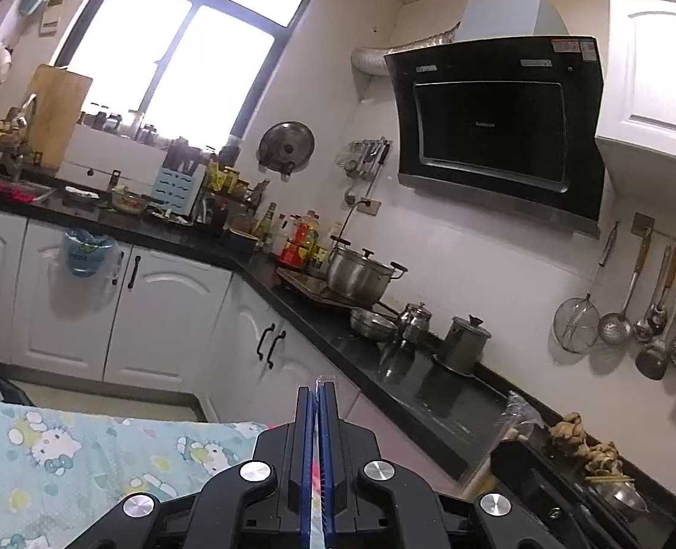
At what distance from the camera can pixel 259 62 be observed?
182.2 cm

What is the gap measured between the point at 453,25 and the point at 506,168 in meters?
1.176

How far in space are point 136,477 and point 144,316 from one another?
971mm

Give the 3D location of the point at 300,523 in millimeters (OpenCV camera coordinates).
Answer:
(-7, 50, 63)

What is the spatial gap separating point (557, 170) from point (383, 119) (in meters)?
1.156

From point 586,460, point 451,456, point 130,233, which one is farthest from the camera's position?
point 130,233

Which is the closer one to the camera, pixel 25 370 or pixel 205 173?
pixel 25 370

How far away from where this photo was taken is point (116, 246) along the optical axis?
44.18 inches

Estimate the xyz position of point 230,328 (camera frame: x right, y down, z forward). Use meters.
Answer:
(-0.400, 0.197, 1.330)

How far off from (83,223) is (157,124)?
84.9 cm

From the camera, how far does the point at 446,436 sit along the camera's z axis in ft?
1.909

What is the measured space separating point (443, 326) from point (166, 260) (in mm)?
1036

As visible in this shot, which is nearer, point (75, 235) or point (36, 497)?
point (36, 497)

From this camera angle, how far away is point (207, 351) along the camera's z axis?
1442 mm

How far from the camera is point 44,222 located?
0.945 m

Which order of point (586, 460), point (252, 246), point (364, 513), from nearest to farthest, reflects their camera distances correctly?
point (364, 513) → point (586, 460) → point (252, 246)

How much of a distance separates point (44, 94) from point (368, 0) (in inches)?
76.68

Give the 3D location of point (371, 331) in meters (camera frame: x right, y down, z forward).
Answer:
(0.091, 0.155, 1.003)

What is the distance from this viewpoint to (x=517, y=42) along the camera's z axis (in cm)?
85.6

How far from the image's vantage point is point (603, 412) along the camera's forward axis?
79.1 cm

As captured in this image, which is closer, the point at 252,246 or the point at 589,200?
the point at 589,200

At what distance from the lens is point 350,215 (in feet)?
6.115

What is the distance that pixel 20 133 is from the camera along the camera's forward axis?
3.282 feet
